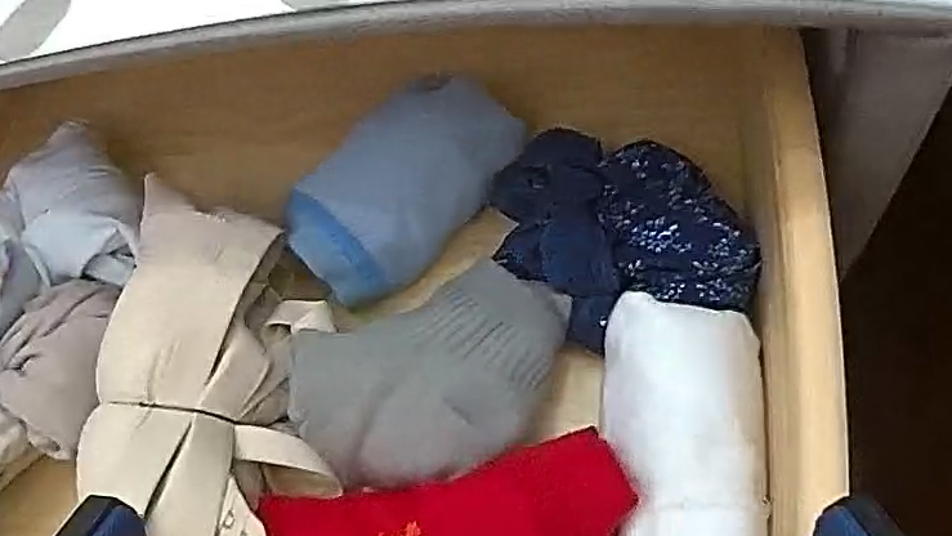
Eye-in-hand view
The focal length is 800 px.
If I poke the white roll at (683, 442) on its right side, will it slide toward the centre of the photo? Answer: yes
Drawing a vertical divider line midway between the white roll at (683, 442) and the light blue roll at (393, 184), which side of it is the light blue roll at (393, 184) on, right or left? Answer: left
